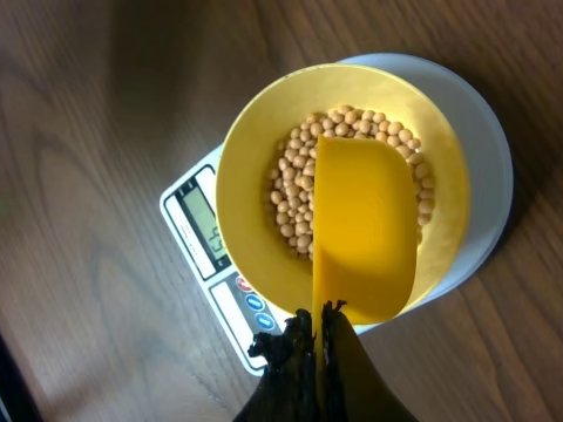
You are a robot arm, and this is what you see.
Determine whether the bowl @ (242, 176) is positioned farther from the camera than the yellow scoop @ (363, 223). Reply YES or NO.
YES

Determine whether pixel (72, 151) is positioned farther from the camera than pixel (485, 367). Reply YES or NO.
YES

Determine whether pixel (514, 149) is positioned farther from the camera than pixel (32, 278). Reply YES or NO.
NO

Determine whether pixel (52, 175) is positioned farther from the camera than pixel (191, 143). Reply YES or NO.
YES

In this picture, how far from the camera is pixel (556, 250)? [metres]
0.206 meters

